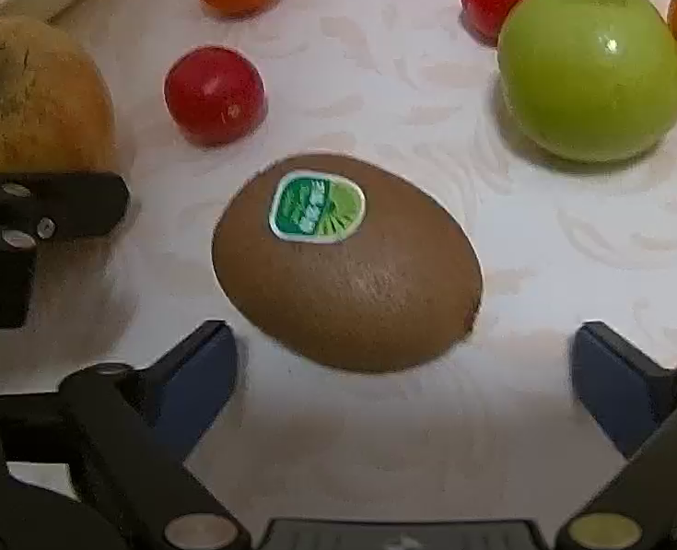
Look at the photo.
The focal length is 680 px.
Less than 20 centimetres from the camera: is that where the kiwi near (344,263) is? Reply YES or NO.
YES
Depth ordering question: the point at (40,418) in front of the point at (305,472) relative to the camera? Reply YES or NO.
YES
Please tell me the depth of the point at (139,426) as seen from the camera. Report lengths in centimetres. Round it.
From the look of it, the point at (139,426) is 8 centimetres from the camera.
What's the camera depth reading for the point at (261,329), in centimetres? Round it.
From the look of it, the point at (261,329) is 16 centimetres from the camera.
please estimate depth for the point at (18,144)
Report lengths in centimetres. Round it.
The point at (18,144) lies at roughly 17 centimetres from the camera.
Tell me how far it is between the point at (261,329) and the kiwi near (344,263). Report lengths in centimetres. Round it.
The estimated distance from the kiwi near (344,263) to the point at (261,329) is 3 centimetres.
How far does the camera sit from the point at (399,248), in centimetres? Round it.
The scene depth at the point at (399,248) is 15 centimetres.
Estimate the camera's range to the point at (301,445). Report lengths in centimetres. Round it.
Relative to the camera, the point at (301,445) sits at a depth of 16 centimetres.
